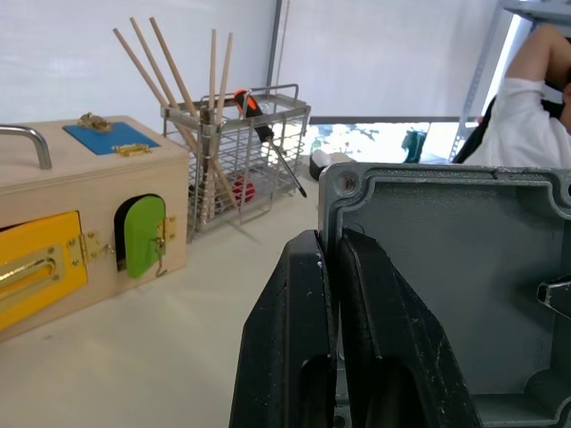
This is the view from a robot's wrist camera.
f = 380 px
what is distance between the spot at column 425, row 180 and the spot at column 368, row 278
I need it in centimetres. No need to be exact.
4 centimetres
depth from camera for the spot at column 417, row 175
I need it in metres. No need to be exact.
0.10 metres
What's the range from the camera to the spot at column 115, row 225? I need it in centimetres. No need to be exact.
31 centimetres
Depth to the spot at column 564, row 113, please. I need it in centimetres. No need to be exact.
83 centimetres
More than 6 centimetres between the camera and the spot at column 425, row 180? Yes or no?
yes
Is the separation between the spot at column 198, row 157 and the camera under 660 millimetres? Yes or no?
yes
